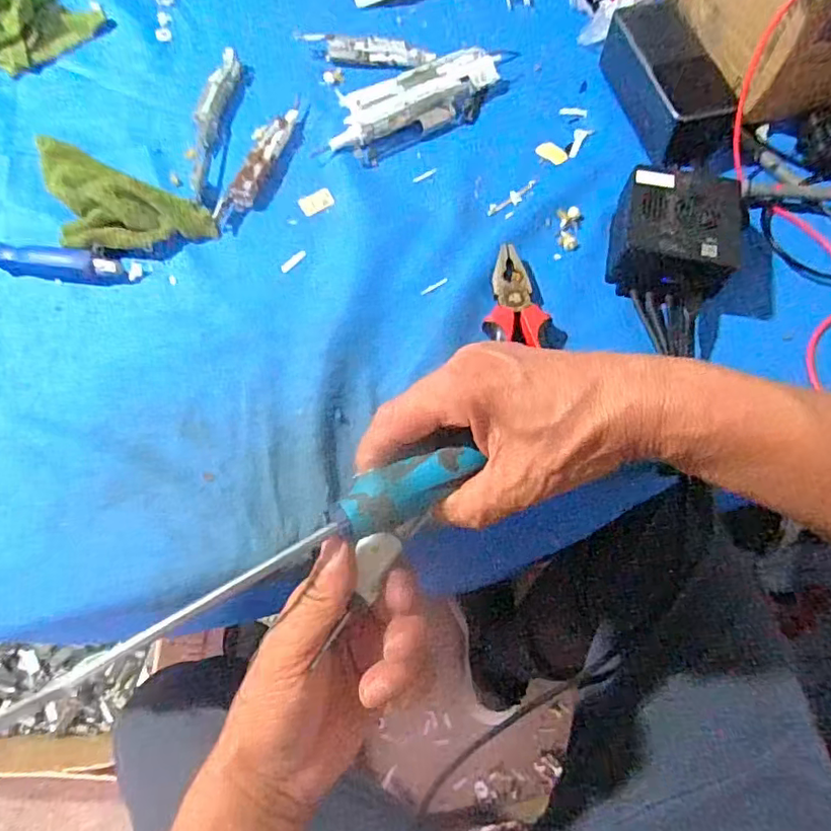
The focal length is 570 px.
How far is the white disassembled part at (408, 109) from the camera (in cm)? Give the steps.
Edges: (328, 141), (500, 72)
Actual size ≈ 15.5 cm
Size in pixels = √((500 − 328)² + (141 − 72)²) = 185 px
Distance = focal length × actual size / size in pixels = 570 × 15.5 / 185 = 47.8 cm
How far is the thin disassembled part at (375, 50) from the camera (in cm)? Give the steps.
Edges: (298, 37), (435, 57)
Actual size ≈ 12.1 cm
Size in pixels = √((435 − 298)² + (57 − 37)²) = 138 px
Distance = focal length × actual size / size in pixels = 570 × 12.1 / 138 = 50.0 cm
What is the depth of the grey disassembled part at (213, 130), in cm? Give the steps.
Edges: (236, 51), (192, 187)
Actual size ≈ 11.9 cm
Size in pixels = √((236 − 192)² + (187 − 51)²) = 143 px
Distance = focal length × actual size / size in pixels = 570 × 11.9 / 143 = 47.4 cm
